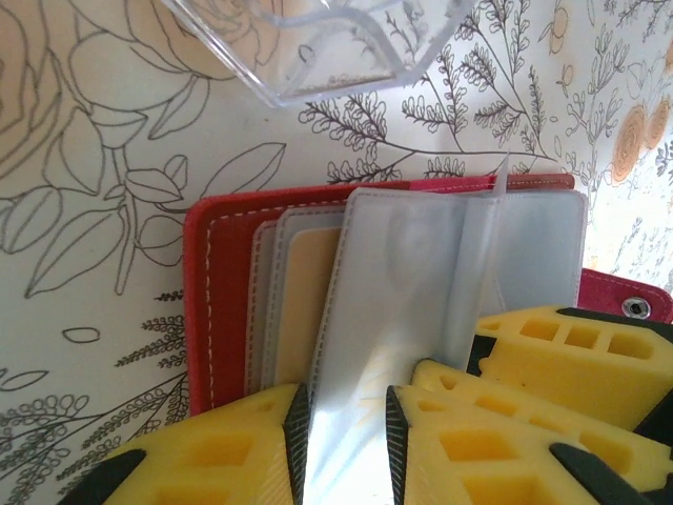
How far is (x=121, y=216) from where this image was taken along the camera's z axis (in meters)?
0.07

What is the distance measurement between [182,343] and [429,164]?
77 millimetres

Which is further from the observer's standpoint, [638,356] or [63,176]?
[638,356]

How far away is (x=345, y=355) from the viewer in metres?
0.10

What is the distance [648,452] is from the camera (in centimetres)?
8.3

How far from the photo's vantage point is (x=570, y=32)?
0.14 meters

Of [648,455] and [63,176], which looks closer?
[63,176]

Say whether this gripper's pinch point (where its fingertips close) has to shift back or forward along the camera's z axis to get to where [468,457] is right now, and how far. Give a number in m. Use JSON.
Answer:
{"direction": "back", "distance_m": 0.023}

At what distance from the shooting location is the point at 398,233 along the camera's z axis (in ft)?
0.31

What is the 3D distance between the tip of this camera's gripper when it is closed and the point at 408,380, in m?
0.03

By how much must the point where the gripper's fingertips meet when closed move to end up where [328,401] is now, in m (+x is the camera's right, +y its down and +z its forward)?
(-0.005, 0.002, 0.006)

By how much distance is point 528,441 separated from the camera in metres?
0.06

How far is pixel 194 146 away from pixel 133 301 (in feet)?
0.10

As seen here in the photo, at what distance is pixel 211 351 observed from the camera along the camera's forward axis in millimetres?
76

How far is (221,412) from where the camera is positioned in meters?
0.08

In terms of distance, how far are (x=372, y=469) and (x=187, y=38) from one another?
12.1cm

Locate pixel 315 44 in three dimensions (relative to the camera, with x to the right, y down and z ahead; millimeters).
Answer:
(-5, -41, 80)

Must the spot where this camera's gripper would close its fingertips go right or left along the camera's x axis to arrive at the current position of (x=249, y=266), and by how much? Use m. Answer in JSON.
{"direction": "left", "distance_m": 0.019}

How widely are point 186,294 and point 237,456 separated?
1.15 inches

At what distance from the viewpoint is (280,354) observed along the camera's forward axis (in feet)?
0.28

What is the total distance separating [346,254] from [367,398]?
4.6 cm

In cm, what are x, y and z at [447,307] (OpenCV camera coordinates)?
(3.1, 1.6, 11.9)

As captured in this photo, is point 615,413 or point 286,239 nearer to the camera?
point 286,239

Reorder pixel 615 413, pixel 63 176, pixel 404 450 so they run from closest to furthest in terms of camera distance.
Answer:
pixel 63 176 < pixel 404 450 < pixel 615 413

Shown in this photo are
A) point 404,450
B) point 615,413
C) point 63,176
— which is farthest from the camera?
point 615,413

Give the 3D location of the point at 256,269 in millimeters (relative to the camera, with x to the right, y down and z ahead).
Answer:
(-16, 3, 77)

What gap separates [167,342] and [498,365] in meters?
0.10
